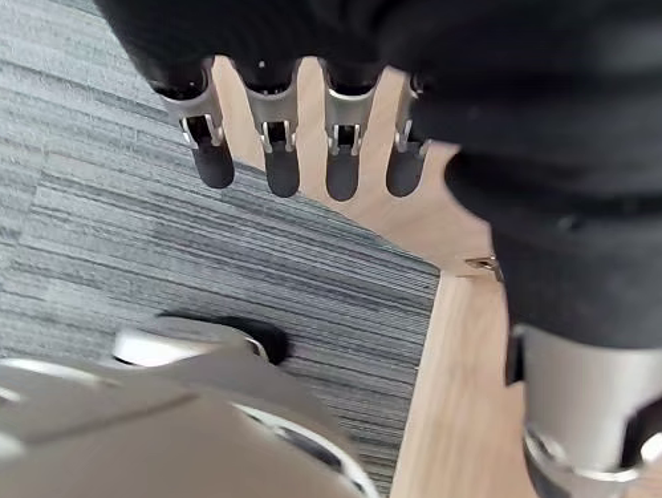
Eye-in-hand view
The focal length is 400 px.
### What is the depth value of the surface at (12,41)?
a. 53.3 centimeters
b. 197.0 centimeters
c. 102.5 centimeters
a. 53.3 centimeters

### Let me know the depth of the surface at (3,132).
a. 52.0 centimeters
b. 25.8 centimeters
a. 52.0 centimeters

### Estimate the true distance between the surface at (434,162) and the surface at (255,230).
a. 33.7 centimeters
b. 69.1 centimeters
a. 33.7 centimeters

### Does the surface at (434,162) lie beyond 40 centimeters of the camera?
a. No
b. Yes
a. No

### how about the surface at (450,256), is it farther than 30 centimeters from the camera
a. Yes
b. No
a. Yes

